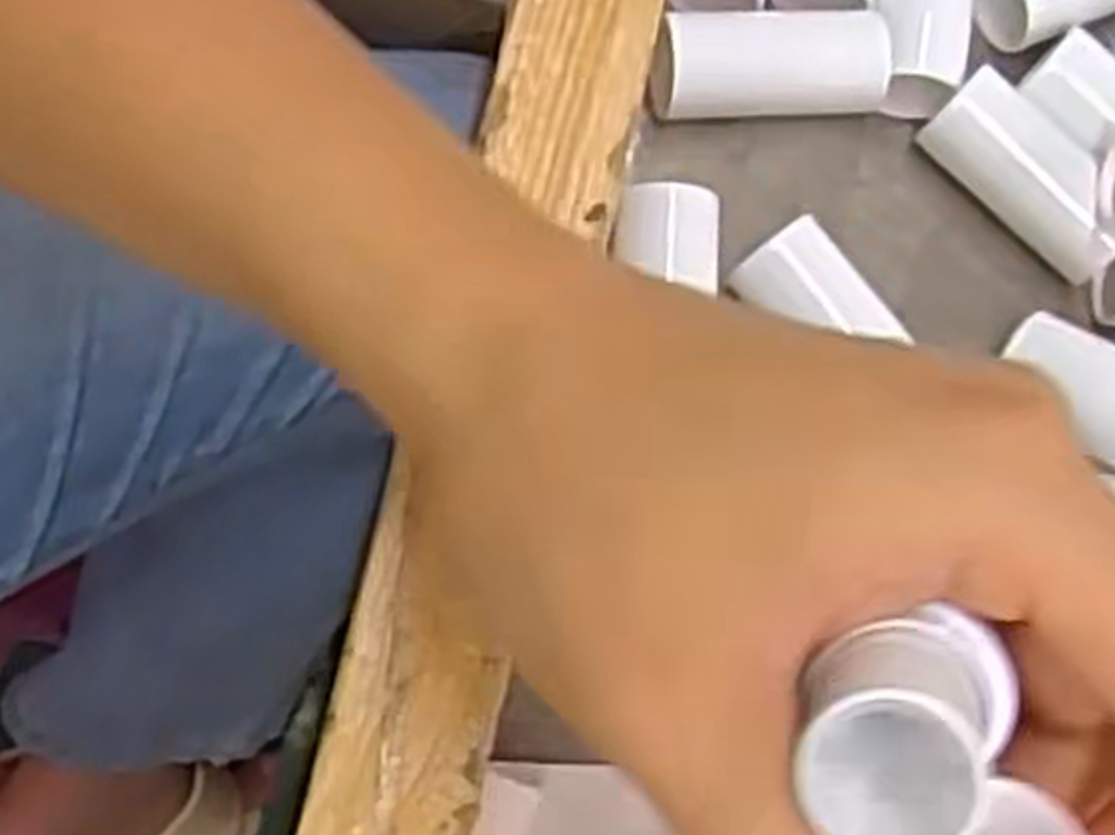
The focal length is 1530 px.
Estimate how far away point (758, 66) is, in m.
0.30
